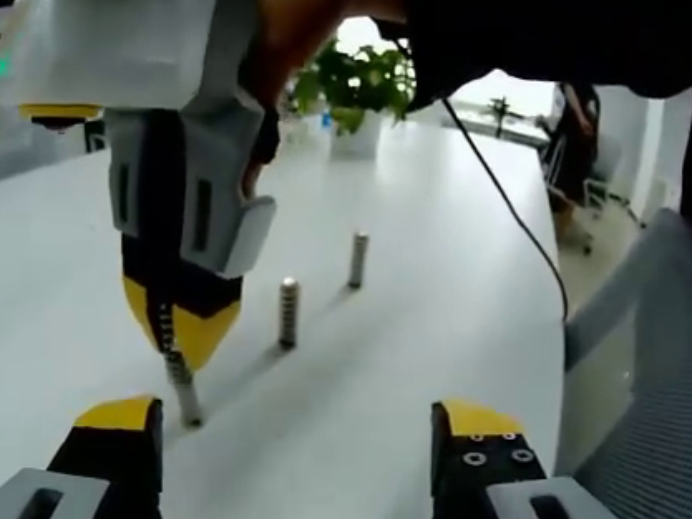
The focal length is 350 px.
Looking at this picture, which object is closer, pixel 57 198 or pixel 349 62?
pixel 57 198

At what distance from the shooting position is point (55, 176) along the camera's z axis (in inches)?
24.69

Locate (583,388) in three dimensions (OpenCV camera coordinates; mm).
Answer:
(228, 124, 262)

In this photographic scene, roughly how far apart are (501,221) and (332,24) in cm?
54.4

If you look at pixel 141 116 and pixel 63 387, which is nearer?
pixel 141 116

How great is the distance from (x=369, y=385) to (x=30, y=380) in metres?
0.262

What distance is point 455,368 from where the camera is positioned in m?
0.262

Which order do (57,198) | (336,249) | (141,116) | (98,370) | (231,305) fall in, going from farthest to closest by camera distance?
(57,198)
(336,249)
(98,370)
(231,305)
(141,116)

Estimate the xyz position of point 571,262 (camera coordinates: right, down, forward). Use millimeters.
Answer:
(1744, 49, 2311)

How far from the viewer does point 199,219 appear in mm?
121

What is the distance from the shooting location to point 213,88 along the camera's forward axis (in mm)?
90

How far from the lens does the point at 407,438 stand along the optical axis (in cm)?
20.2

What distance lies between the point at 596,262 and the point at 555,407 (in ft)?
9.356

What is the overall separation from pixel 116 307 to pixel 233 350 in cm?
12.8

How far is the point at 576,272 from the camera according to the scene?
2171 millimetres

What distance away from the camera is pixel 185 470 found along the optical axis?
160 millimetres

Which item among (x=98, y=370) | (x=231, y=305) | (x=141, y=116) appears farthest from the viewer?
(x=98, y=370)

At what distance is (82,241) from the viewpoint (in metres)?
0.374

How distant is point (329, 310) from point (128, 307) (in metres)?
0.188

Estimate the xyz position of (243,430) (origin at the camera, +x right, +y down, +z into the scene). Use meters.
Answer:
(-0.061, 0.108, 0.195)

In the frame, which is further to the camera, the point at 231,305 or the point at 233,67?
the point at 231,305

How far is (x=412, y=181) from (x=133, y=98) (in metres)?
0.719

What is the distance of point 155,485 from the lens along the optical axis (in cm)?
7.0
